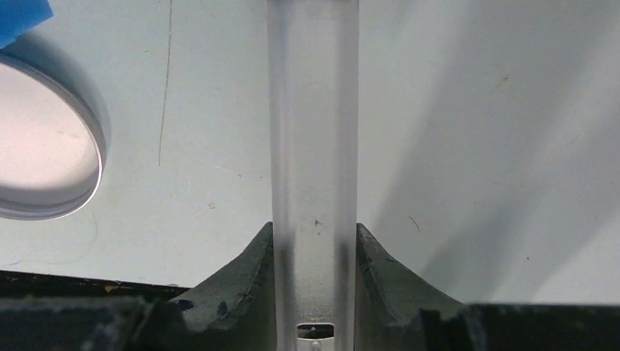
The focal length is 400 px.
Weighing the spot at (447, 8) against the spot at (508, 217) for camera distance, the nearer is the spot at (447, 8).
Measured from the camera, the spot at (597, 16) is 17.3 cm away.
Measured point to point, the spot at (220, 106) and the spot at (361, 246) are 10.5 cm apart.
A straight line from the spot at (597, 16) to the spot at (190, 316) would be 20.5 cm long.
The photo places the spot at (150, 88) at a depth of 17.9 cm.
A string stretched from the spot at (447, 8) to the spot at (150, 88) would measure 13.4 cm.
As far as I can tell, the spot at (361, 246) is 11.5 cm from the camera.
